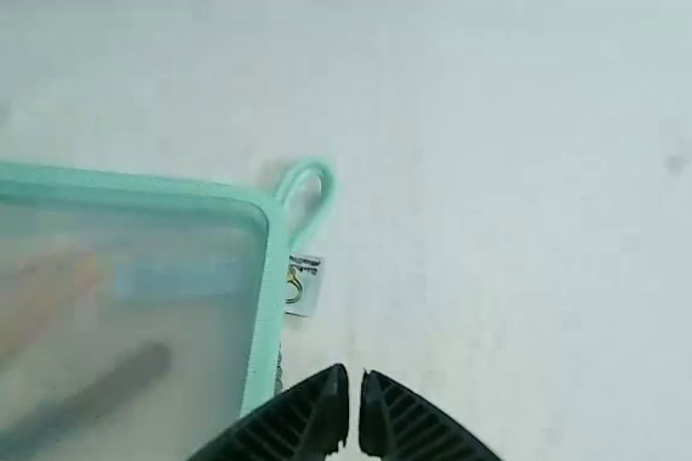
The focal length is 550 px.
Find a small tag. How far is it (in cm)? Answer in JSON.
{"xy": [307, 268], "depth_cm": 27.3}
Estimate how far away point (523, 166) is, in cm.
31.4
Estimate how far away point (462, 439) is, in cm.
10.3
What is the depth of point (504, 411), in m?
0.268
